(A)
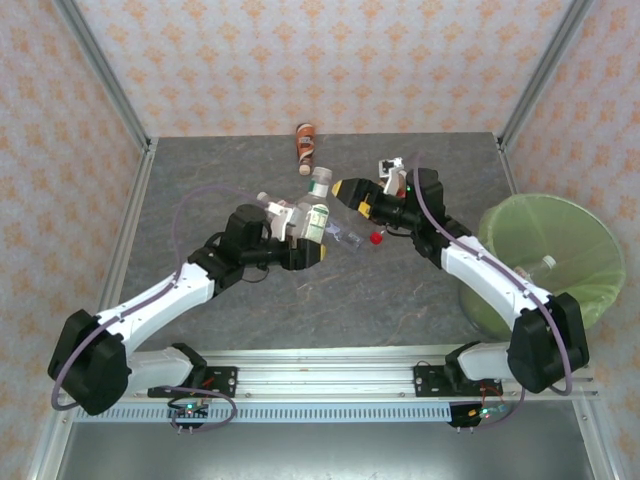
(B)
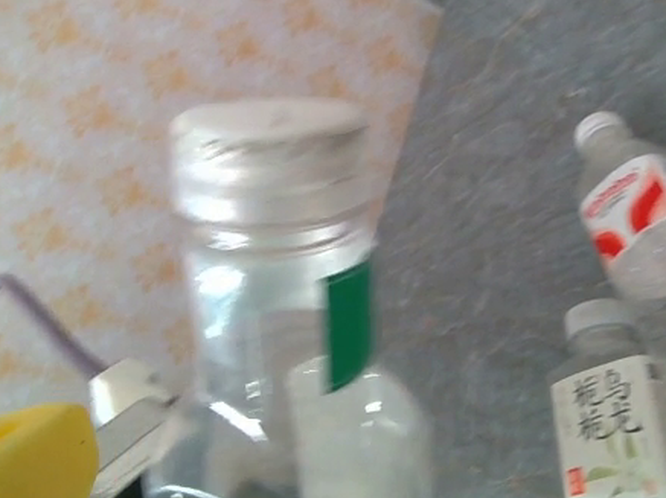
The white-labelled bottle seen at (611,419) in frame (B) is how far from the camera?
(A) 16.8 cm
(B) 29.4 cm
B
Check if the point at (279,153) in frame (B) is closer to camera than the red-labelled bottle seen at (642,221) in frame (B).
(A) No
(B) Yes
B
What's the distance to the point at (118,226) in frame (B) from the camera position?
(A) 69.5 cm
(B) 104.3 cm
A
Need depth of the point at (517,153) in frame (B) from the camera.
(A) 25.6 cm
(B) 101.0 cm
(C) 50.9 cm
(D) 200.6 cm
C
